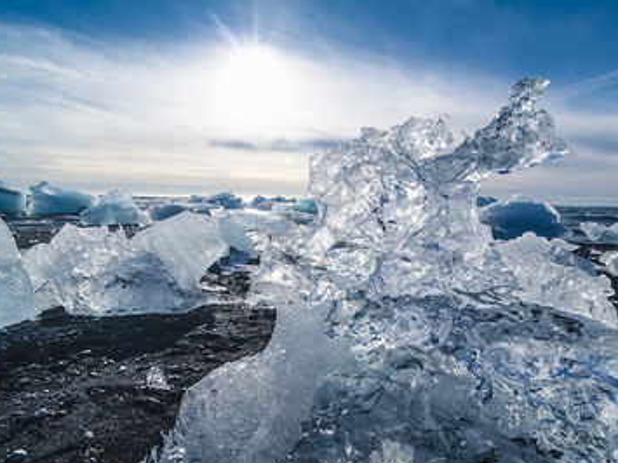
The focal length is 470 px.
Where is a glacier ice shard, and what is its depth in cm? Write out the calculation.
Pixel: (126, 267)
Opposite edges: (32, 279), (225, 249)
Size in pixels = √((225 − 32)² + (279 − 249)²) = 195 px
Physical size ≈ 97.5 cm
Distance from the camera = focal length × physical size ÷ size in pixels = 470 × 97.5 ÷ 195 = 235.0 cm
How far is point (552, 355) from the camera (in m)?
1.39
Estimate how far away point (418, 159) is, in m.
1.71
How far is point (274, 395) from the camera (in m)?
1.46
